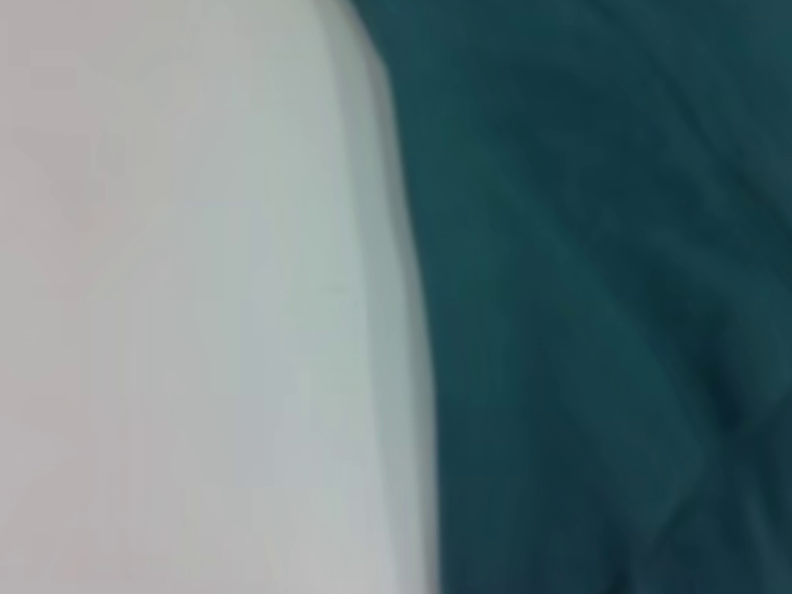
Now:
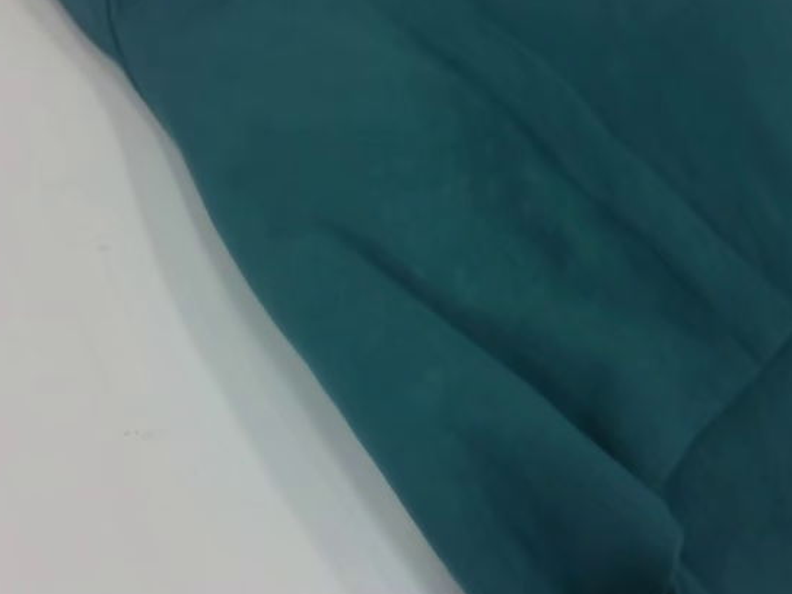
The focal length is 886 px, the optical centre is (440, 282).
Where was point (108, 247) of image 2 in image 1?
[312, 124]
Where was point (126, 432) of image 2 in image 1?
[315, 282]
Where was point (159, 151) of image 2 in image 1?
[360, 49]
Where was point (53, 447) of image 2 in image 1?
[255, 282]
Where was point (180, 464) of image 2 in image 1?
[357, 317]
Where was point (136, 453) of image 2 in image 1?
[322, 300]
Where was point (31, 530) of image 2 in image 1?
[232, 347]
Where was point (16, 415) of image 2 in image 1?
[227, 250]
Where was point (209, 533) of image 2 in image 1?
[377, 378]
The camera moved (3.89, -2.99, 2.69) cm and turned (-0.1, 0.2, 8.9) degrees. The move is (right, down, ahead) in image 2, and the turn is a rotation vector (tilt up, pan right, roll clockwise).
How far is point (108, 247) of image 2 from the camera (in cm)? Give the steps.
In image 1: (312, 124)
Lens distortion: small
With the camera's turn undone = (312, 124) rotated by (0.1, -0.2, -8.9) degrees = (286, 144)
Disparity in x = 286 − 108 = 178 px
Pixels from centre = 286 − 440 = -154 px
Depth = (focal length × move right − pixels from centre × move ahead) ÷ disparity = (886 × 3.89 − (-154) × 2.69) ÷ 178 = (3446.54 − (-414.26)) ÷ 178 = 3860.8 ÷ 178 = 21.7 cm
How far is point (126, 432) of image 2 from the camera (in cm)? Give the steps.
In image 1: (315, 282)
Lens distortion: small
With the camera's turn undone = (315, 282) rotated by (0.1, -0.2, -8.9) degrees = (313, 300)
Disparity in x = 313 − 126 = 187 px
Pixels from centre = 313 − 440 = -127 px
Depth = (focal length × move right − pixels from centre × move ahead) ÷ disparity = (886 × 3.89 − (-127) × 2.69) ÷ 187 = (3446.54 − (-341.63)) ÷ 187 = 3788.17 ÷ 187 = 20.3 cm
